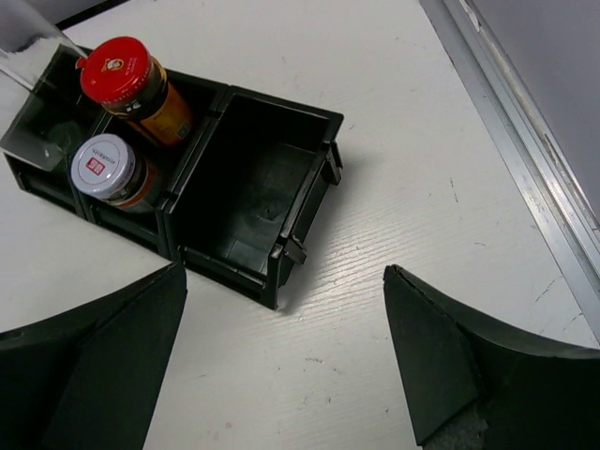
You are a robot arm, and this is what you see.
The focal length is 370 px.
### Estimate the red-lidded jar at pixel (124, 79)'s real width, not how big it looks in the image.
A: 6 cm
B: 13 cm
A

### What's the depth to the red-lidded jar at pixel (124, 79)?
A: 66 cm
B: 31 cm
B

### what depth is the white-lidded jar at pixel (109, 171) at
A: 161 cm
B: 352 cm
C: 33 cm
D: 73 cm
C

